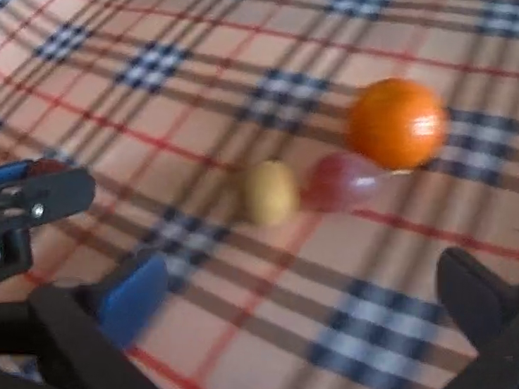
Prompt: In a mirror-image copy of this picture, where would the bright orange tangerine seen at (398, 120) be relative to the small olive-coloured fruit seen at (269, 184): right or left?
A) left B) right
Response: A) left

Prompt: Held up as a printed transparency and seen from its printed side, which side of the small olive-coloured fruit seen at (269, 184) would the bright orange tangerine seen at (398, 120) be on, left or right?
A) right B) left
Response: A) right

